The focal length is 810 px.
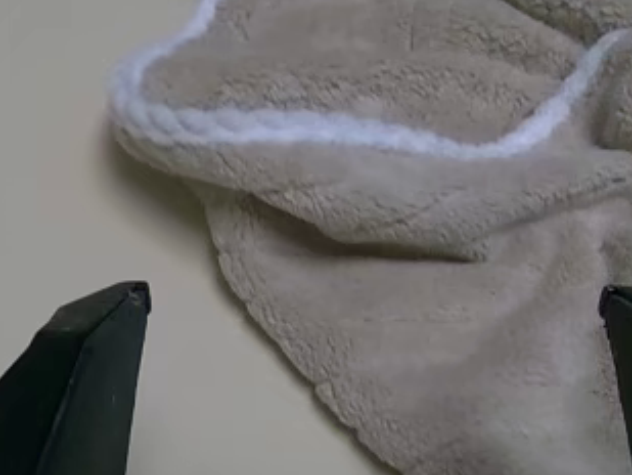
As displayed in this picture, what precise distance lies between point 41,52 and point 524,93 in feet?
0.54

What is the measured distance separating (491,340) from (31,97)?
164 millimetres

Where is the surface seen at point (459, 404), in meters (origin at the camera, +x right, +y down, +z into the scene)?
(0.035, 0.040, 0.196)

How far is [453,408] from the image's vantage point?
0.639 ft

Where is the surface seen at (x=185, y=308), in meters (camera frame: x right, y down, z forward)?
(-0.035, 0.019, 0.213)

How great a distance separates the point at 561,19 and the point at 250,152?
0.14 m

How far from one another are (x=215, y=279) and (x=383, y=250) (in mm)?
46

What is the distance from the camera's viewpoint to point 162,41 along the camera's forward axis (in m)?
0.26

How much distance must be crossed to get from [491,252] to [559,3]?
0.386ft

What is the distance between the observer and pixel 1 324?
208 mm

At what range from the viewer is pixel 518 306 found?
0.21 metres

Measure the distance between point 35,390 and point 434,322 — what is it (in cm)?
13.4

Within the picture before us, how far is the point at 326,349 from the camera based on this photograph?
20.4 cm

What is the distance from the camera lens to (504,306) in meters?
0.21

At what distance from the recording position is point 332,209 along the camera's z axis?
8.15 inches

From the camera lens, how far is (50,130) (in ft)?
0.82

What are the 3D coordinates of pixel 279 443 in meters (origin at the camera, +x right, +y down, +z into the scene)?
(-0.009, 0.049, 0.192)

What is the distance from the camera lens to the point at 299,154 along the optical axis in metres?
0.21
